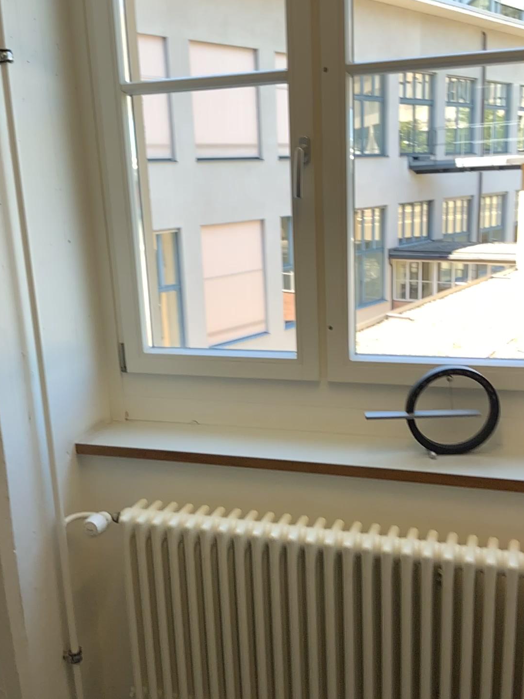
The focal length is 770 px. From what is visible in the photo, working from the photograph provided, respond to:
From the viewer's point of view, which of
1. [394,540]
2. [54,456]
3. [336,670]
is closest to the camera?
[394,540]

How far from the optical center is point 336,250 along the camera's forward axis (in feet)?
6.59

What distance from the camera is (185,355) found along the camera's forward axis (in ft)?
7.46

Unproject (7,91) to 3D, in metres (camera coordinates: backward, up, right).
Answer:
(-1.83, 0.61, -0.60)

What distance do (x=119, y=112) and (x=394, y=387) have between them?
1.06 m

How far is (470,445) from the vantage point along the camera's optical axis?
6.51 feet

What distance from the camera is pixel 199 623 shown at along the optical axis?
2.04m

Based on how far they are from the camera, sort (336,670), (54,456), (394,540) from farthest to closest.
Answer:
1. (54,456)
2. (336,670)
3. (394,540)

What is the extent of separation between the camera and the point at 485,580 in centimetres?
171

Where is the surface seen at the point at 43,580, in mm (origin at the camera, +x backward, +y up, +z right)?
(-2092, -628, -595)

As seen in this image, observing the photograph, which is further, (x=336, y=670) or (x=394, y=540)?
(x=336, y=670)

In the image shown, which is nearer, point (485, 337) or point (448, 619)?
point (448, 619)

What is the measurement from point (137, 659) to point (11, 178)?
1.38 meters

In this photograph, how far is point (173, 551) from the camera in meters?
2.00

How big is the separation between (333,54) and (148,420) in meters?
1.13

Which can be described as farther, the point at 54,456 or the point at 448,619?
the point at 54,456

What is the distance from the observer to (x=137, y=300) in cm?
227

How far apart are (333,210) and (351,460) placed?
639 millimetres

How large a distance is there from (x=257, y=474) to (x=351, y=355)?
406 millimetres

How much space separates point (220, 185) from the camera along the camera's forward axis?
492 centimetres

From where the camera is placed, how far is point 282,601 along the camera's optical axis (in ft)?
6.32

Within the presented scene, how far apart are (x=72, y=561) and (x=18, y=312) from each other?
0.76m

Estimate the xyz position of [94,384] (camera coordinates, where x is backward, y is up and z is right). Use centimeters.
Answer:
(-228, -10, -50)
